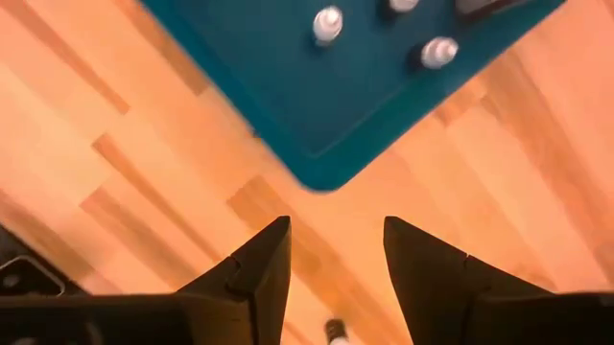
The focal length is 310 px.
forward fingertip travel left to the white cap at x=329, y=17	11.9 centimetres
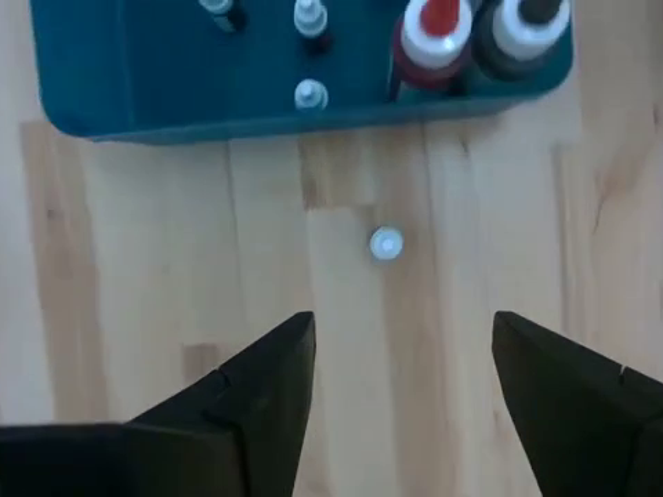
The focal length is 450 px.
forward fingertip travel left to the small bottle at x=521, y=28	10.3 centimetres
